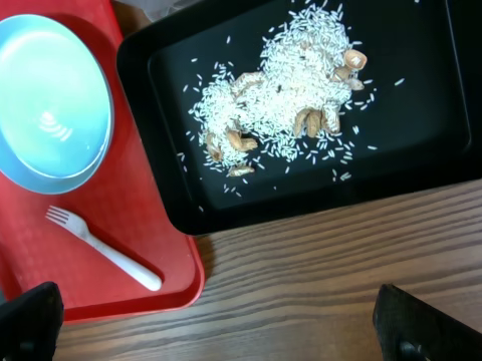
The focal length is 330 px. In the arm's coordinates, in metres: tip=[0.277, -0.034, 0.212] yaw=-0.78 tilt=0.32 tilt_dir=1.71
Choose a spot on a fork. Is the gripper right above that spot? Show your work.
Fork: at (58, 216)
Going straight down, the gripper lands at: (280, 165)
Error right in the image ≈ -0.258 m
Error up in the image ≈ -0.078 m
Image right, in the arm's axes = (cos(yaw), sin(yaw)) = (cos(-0.78), sin(-0.78)) = (0.711, -0.703)
Image up, in the arm's axes = (-sin(yaw), cos(yaw)) = (0.703, 0.711)
Move = error right × image right + error up × image up = -0.258 × (0.711, -0.703) + (-0.078) × (0.703, 0.711) = (-0.238, 0.126) m
Goal = tip + move = (0.277, -0.034) + (-0.238, 0.126) = (0.039, 0.092) m
Length of the move = √((-0.238)² + 0.126²) = 0.269 m
Lined up (within 0.02 m)? 0.269 ≥ 0.02, so no
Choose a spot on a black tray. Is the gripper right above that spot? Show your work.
Black tray: at (436, 123)
Going straight down, the gripper lands at: (280, 165)
Error right in the image ≈ 0.122 m
Error up in the image ≈ 0.042 m
Image right, in the arm's axes = (cos(yaw), sin(yaw)) = (cos(-0.78), sin(-0.78)) = (0.711, -0.703)
Image up, in the arm's axes = (-sin(yaw), cos(yaw)) = (0.703, 0.711)
Move = error right × image right + error up × image up = 0.122 × (0.711, -0.703) + 0.042 × (0.703, 0.711) = (0.116, -0.056) m
Goal = tip + move = (0.277, -0.034) + (0.116, -0.056) = (0.393, -0.090) m
Length of the move = √(0.116² + (-0.056)²) = 0.129 m
Lined up (within 0.02 m)? 0.129 ≥ 0.02, so no
